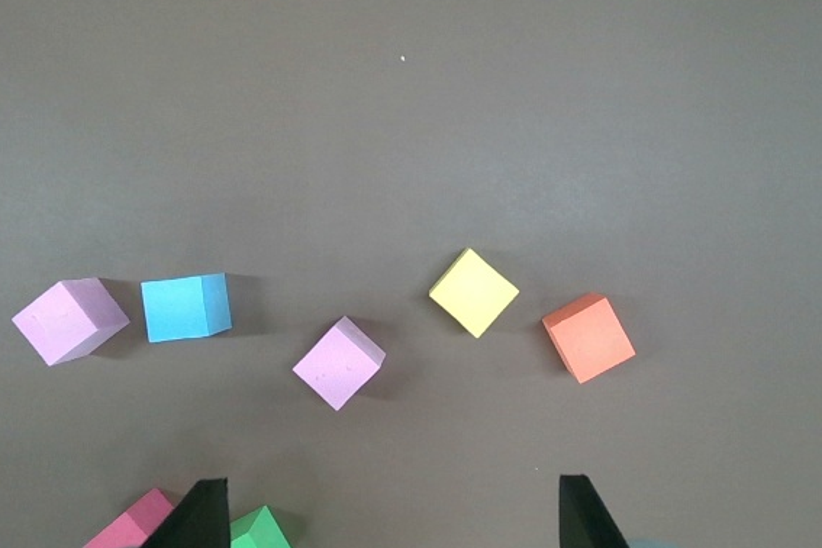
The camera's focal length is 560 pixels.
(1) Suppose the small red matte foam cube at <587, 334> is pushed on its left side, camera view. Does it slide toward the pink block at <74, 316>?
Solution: No.
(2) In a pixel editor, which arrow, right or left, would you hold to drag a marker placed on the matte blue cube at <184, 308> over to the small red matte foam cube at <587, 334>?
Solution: Right.
